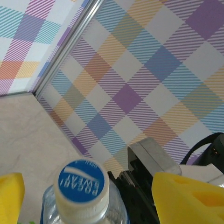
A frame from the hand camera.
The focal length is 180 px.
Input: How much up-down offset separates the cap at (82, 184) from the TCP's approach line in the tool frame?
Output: down 0.007 m
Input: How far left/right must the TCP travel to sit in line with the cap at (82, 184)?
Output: left 0.003 m
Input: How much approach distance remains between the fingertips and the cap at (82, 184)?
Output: 0.005 m
